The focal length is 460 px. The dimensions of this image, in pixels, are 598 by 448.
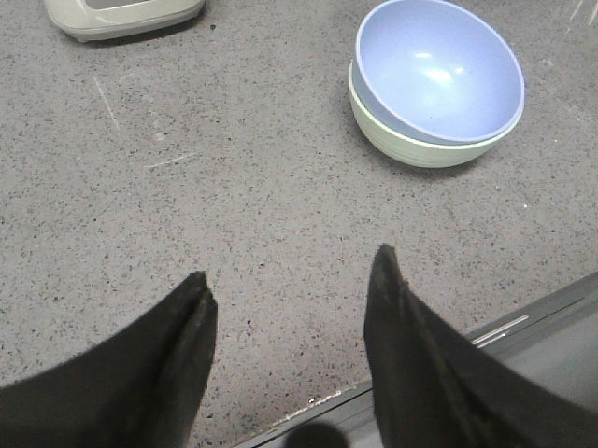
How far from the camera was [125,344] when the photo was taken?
0.075 metres

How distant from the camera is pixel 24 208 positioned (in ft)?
1.120

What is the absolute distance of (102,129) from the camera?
386 millimetres

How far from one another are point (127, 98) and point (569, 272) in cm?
38.0

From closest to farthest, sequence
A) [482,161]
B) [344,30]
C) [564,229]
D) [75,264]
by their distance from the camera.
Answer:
[75,264], [564,229], [482,161], [344,30]

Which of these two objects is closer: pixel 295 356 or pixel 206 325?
pixel 206 325

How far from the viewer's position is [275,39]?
1.508 ft

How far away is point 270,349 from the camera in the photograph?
0.294 metres

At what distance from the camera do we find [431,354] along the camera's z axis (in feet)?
0.256

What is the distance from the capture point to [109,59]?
0.432m

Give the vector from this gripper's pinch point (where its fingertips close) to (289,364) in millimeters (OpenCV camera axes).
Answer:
(-6, 67, 174)

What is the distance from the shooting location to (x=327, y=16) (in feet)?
1.584

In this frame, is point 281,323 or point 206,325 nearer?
point 206,325

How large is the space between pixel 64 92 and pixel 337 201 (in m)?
0.258

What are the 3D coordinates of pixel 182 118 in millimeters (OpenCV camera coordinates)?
(-100, -75, 397)

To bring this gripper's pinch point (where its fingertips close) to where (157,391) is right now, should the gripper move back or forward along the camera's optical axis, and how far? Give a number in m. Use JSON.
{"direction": "back", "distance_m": 0.047}

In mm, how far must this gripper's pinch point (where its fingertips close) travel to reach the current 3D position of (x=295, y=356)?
187

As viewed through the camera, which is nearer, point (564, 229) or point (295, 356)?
point (295, 356)

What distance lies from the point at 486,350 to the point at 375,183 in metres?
0.144

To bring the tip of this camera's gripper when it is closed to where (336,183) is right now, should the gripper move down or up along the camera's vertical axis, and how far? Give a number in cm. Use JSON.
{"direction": "up", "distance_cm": 5.0}

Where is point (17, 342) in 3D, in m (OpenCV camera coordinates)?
(-0.176, 0.085, 0.290)

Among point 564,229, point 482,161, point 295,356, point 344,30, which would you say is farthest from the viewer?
point 344,30

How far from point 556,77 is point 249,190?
0.319 metres

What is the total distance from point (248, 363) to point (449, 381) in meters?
0.237

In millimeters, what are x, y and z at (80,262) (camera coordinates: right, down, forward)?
(-151, 40, 320)

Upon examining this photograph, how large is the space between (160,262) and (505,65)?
302 millimetres

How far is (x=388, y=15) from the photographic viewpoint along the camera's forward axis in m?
0.369
